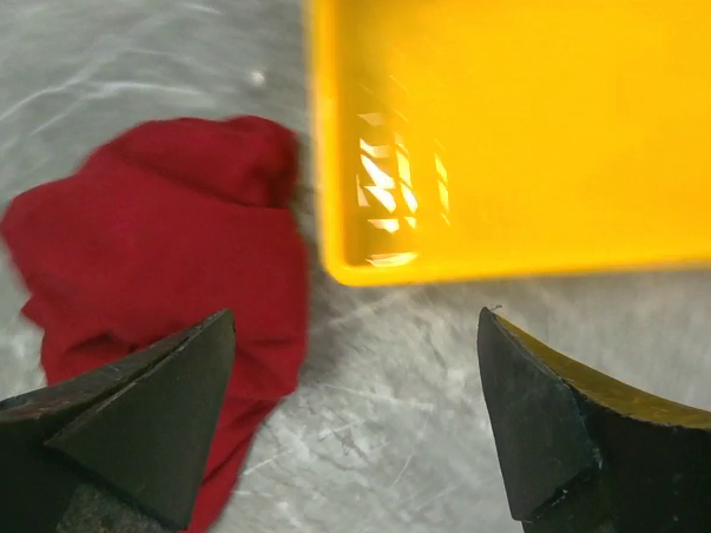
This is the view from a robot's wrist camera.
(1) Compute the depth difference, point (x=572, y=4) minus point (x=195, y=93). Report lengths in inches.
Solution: -2.1
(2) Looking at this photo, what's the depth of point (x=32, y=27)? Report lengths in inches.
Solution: 16.2
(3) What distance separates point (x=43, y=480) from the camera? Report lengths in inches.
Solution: 2.6
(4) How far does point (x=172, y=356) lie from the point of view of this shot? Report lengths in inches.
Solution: 4.1
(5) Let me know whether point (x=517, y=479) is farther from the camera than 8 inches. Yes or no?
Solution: no
